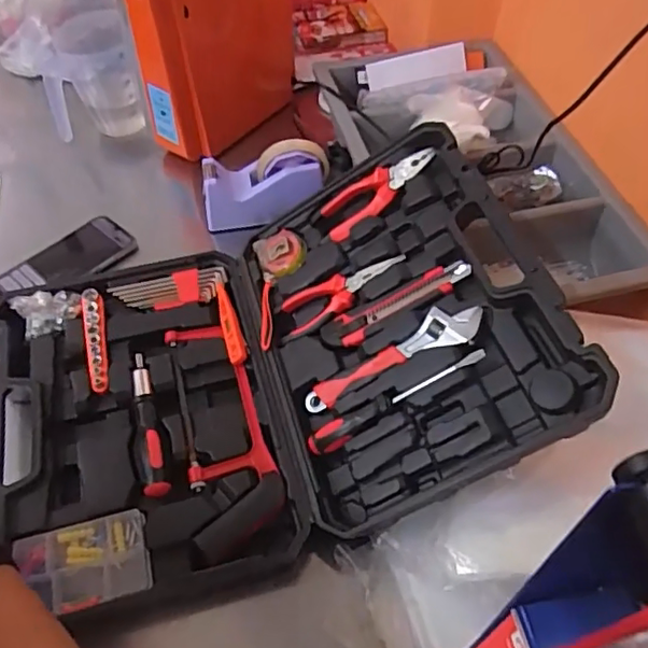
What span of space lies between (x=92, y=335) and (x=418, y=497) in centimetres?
38.2

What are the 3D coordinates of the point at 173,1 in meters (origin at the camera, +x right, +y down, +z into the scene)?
(-0.181, -0.388, 0.749)

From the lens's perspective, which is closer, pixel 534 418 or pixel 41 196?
pixel 534 418

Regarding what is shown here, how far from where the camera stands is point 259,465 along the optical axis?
0.593 metres

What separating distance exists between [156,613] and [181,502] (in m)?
0.095

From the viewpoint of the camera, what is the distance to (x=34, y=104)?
1.096m

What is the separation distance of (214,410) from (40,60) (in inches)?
27.27

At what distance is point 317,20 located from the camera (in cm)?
107.8

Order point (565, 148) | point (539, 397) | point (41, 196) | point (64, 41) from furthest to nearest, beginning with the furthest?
point (41, 196)
point (64, 41)
point (565, 148)
point (539, 397)

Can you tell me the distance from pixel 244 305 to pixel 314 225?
0.123 meters

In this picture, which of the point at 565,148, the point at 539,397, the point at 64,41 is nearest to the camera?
the point at 539,397

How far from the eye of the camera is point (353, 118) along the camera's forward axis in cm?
83.4

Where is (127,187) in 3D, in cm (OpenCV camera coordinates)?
(-31.1, -21.6, 98.4)

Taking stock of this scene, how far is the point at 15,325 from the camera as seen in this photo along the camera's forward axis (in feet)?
2.238

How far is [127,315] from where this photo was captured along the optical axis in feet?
2.292

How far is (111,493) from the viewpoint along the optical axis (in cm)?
57.3

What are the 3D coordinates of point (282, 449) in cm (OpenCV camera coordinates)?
(-4.0, 12.1, 60.2)

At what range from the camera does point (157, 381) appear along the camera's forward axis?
2.107 ft

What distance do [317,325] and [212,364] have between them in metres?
0.118

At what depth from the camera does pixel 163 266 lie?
2.392 feet

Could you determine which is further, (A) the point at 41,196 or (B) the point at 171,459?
(A) the point at 41,196

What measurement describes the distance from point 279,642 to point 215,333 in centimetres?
31.1
